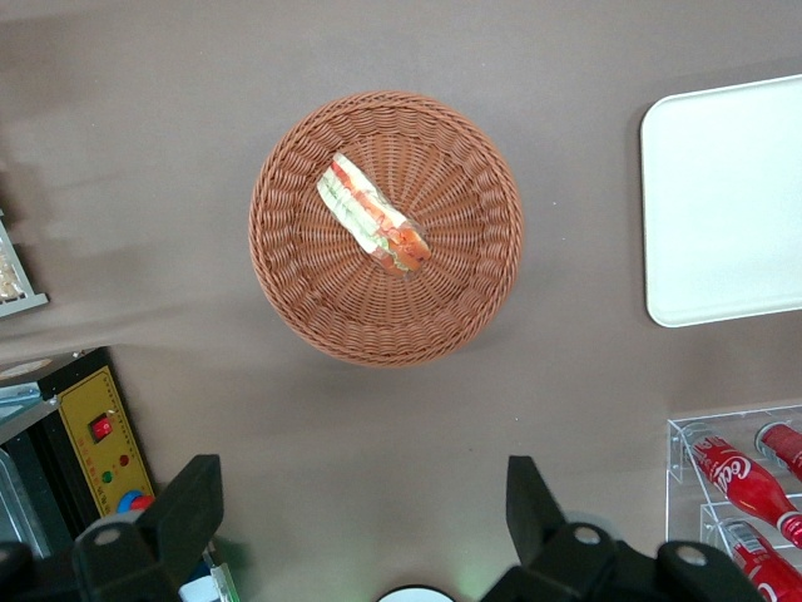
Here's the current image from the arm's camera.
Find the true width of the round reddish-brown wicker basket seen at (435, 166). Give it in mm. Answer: About 292 millimeters
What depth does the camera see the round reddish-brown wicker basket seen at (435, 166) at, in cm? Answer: About 54.6 centimeters
